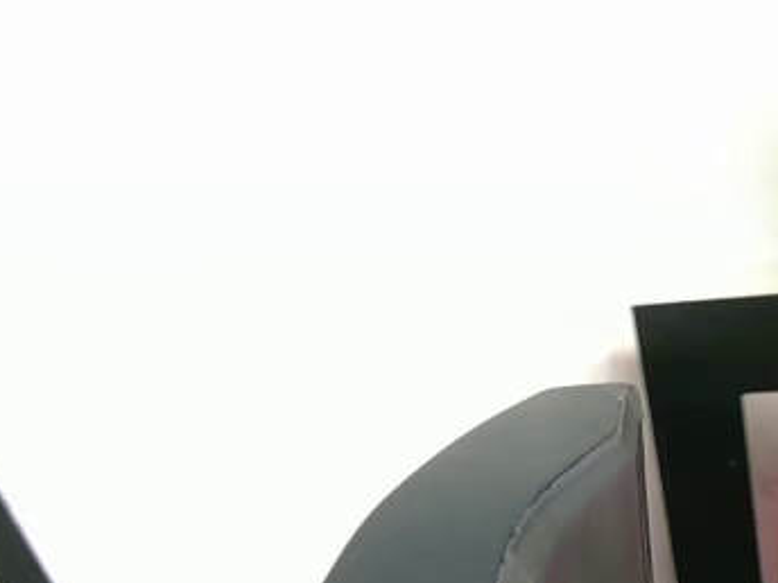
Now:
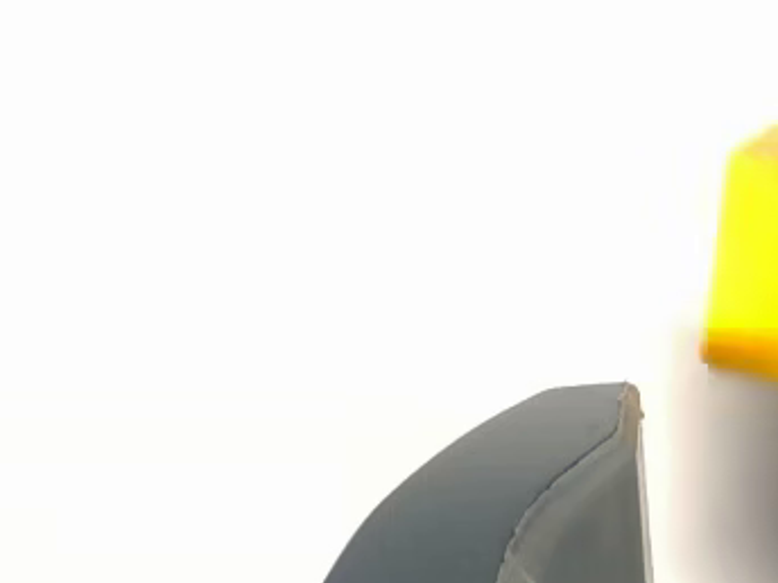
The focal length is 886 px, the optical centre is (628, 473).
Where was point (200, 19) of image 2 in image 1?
out of view
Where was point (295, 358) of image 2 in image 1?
out of view
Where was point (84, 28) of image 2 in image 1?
out of view
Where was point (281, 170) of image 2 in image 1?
out of view
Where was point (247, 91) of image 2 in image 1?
out of view
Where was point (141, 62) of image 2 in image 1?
out of view
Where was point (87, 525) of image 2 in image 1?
out of view
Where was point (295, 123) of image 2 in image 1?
out of view
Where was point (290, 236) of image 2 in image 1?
out of view
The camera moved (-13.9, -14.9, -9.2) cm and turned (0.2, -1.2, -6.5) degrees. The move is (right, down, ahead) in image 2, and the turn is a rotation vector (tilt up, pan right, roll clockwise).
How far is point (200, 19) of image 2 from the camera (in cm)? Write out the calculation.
Same point in image 1: out of view, so can't triangulate
Depth by eye ≈ 20.7 cm
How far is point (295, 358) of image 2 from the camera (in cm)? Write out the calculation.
Same point in image 1: out of view, so can't triangulate
Depth by eye ≈ 24.7 cm
